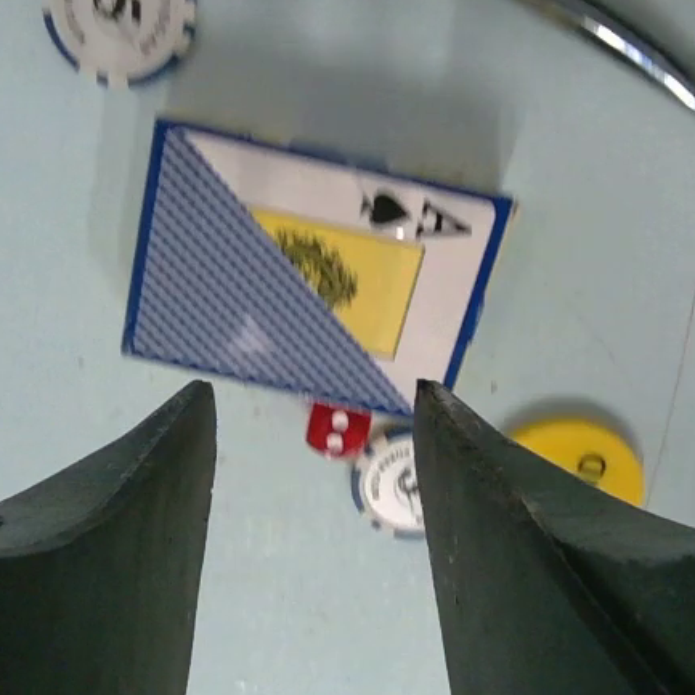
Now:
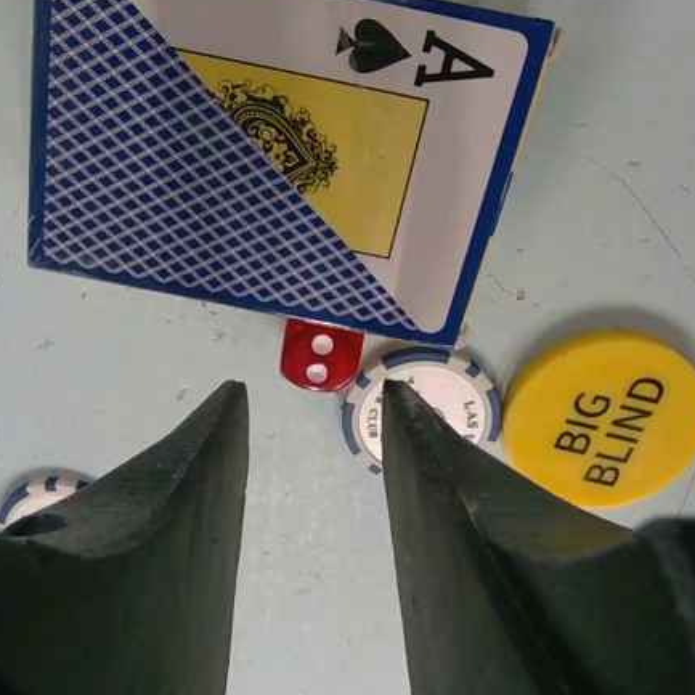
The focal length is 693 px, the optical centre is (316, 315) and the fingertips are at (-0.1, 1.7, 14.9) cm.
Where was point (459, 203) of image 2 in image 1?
[446, 319]
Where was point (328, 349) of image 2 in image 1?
[344, 426]
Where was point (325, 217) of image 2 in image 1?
[347, 327]
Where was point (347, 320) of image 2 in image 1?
[360, 404]
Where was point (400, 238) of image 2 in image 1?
[402, 344]
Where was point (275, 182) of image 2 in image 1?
[311, 300]
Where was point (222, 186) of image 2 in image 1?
[271, 303]
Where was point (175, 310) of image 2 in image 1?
[223, 391]
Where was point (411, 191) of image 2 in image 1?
[411, 310]
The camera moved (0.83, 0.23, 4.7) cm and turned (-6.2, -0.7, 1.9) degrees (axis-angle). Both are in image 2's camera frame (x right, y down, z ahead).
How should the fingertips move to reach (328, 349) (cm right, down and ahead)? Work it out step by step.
Same point in image 1: (344, 426)
Lens distortion: small
Without the rotation = (344, 426) rotated by (6.2, 0.7, -1.9) degrees = (355, 349)
Disparity in x = 355 - 328 = 27 px
Pixels from centre = 355 - 316 = 39 px
Depth = (focal length * move right - pixels from centre * move ahead) / disparity = (693 * 0.83 - 39 * 4.7) / 27 = (575.19 - 183.3) / 27 = 391.89 / 27 = 14.5 cm
Right of the camera = (x - centre x) * depth / focal length = (328 - 316) * 14.5 / 693 = 0.3 cm
Down from the camera = (y - centre y) * depth / focal length = (349 - 315) * 14.5 / 693 = 0.7 cm
From the fingertips = (right, down, depth) - fingertips = (0.3, 0.7, 14.5) - (-0.1, 1.7, 14.9) = (0.4, -1.0, -0.4) cm
Between the fingers? yes
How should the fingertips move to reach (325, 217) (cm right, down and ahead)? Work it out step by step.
Same point in image 1: (347, 327)
Lens distortion: small
Without the rotation = (347, 327) rotated by (6.2, 0.7, -1.9) degrees = (355, 251)
Disparity in y = 251 - 217 = 34 px
Pixels from centre = 251 - 315 = -64 px
Depth = (focal length * move down - pixels from centre * move ahead) / disparity = (693 * 0.23 - (-64) * 4.7) / 34 = (159.39 - (-300.8)) / 34 = 460.19 / 34 = 13.5 cm
Right of the camera = (x - centre x) * depth / focal length = (325 - 316) * 13.5 / 693 = 0.2 cm
Down from the camera = (y - centre y) * depth / focal length = (217 - 315) * 13.5 / 693 = -1.9 cm
From the fingertips = (right, down, depth) - fingertips = (0.2, -1.9, 13.5) - (-0.1, 1.7, 14.9) = (0.3, -3.6, -1.4) cm
Between the fingers? no
